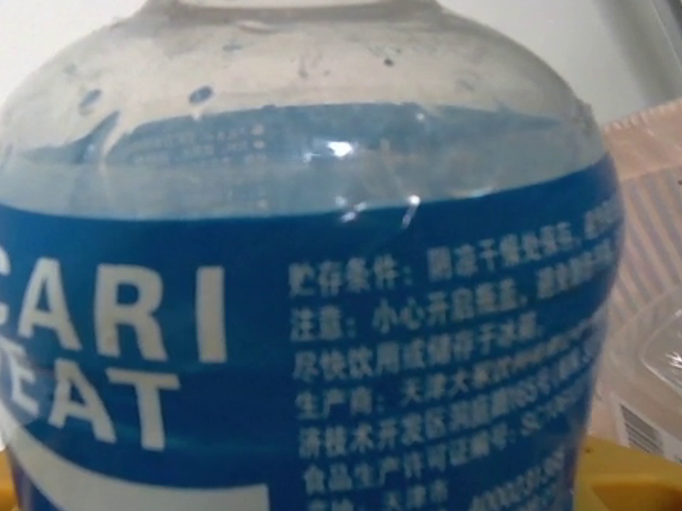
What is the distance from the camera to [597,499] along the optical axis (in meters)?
0.070

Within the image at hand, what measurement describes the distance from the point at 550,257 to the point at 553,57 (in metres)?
0.472

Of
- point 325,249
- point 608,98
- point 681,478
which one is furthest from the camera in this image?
point 608,98

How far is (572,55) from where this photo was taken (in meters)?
0.481

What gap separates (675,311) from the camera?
0.743 ft

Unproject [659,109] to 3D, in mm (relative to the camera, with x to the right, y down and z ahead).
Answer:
(102, -47, 198)

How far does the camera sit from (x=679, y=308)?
22.8 centimetres

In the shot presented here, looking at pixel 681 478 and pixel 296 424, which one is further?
pixel 681 478

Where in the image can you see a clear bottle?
[284, 319]

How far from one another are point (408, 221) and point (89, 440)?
0.094 ft

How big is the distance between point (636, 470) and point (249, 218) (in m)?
0.061

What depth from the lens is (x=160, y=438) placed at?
43 mm

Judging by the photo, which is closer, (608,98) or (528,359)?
(528,359)

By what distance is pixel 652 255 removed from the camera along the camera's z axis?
0.731 ft

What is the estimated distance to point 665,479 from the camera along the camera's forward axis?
0.245 feet

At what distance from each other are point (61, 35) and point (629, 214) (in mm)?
283

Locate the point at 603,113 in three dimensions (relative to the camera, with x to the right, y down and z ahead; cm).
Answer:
(21.4, -11.7, 50.4)

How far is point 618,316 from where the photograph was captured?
0.794ft
